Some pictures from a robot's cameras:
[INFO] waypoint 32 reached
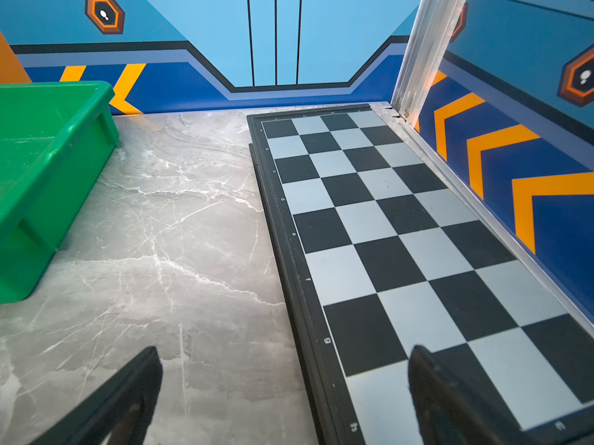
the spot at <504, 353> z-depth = 5.5 inches.
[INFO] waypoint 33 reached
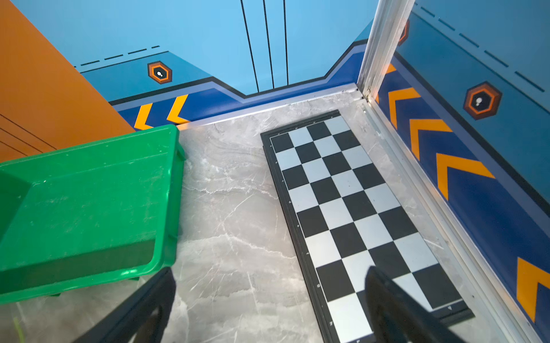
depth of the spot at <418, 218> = 11.5 inches.
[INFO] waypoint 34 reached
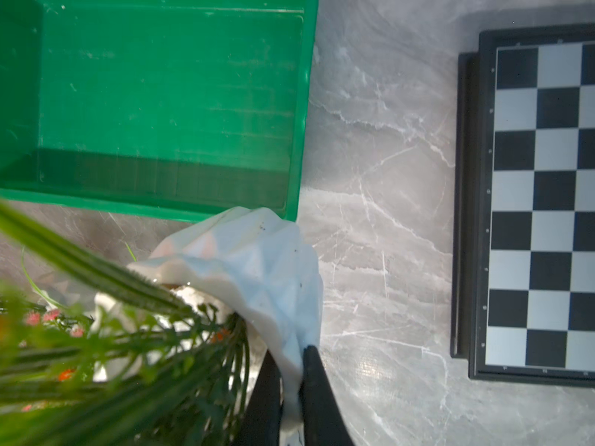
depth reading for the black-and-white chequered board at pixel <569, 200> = 9.4 inches.
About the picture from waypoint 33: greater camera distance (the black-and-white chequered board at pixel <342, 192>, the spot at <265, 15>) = The spot at <265, 15>.
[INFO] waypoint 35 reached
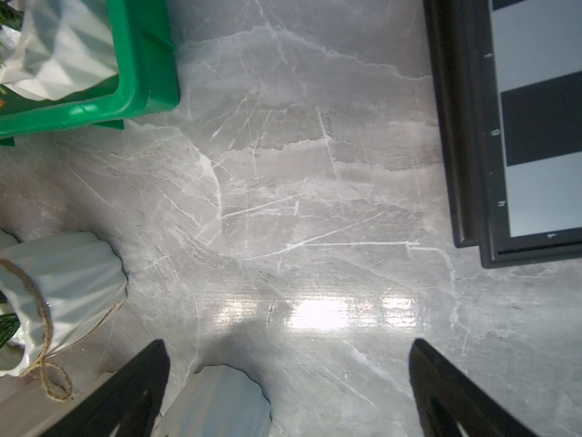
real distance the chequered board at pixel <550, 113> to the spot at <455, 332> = 5.7 inches.
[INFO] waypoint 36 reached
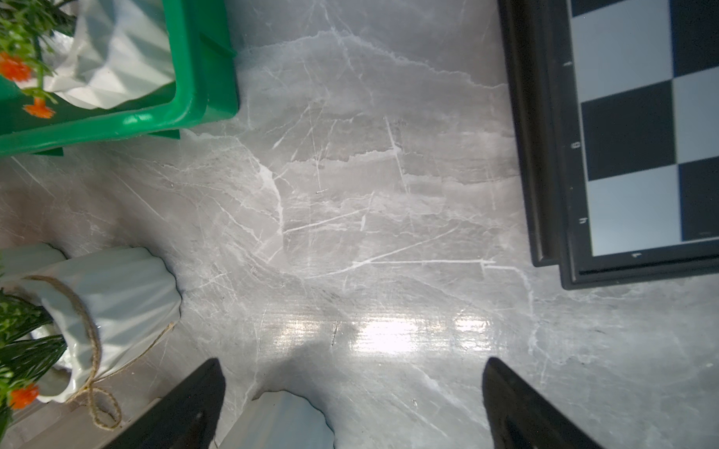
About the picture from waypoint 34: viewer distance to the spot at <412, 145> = 11.2 inches.
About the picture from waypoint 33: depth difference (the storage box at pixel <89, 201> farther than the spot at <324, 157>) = 2.5 inches.
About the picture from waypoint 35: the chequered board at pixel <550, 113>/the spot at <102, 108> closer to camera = The chequered board at pixel <550, 113>.
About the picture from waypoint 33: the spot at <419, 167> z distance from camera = 15.1 inches.
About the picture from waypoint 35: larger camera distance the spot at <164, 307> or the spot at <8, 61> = The spot at <164, 307>.
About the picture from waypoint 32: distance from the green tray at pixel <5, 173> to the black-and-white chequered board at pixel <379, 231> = 15.9 inches.
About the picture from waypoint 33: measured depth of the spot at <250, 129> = 16.9 inches.
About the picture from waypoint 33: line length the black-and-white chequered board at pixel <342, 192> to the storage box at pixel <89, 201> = 19.0 inches.
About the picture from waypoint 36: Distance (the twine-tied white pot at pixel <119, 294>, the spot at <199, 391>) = 6.8 inches.
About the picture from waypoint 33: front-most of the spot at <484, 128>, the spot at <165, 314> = The spot at <165, 314>.
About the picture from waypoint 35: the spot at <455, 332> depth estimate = 7.4 inches.
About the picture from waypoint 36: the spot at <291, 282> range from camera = 8.5 inches.
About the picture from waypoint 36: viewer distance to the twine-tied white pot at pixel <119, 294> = 7.6 inches.
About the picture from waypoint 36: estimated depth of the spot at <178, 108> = 5.5 inches.
